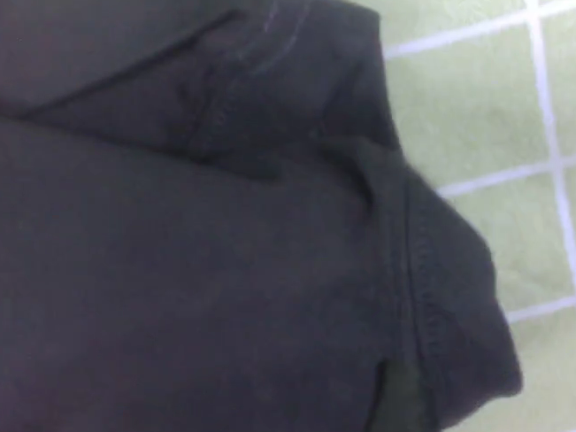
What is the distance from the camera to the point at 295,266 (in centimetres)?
18.3

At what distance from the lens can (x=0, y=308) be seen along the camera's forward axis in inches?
7.22

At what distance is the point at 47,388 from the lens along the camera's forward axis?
0.186 metres

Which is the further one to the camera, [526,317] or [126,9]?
[526,317]

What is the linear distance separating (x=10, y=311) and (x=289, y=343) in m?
0.063

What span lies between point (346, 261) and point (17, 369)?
78 mm

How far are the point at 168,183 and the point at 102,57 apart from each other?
0.103 feet

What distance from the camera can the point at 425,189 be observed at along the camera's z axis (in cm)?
18.5

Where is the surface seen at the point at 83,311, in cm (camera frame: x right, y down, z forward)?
(-4.6, 2.1, 18.4)

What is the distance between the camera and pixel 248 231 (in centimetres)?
18.3

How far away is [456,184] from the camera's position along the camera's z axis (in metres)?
0.195

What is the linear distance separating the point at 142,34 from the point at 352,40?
46mm

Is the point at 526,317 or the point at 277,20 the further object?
the point at 526,317

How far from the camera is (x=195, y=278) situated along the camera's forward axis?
0.183 meters

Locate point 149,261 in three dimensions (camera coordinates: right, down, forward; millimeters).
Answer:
(-31, 10, 183)

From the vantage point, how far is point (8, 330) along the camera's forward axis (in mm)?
184

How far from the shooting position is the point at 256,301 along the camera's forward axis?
7.26 inches

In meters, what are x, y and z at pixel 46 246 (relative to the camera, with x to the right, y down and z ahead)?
(-0.054, 0.007, 0.182)

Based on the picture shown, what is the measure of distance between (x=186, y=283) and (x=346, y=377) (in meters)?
0.043

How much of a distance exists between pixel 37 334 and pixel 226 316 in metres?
0.042
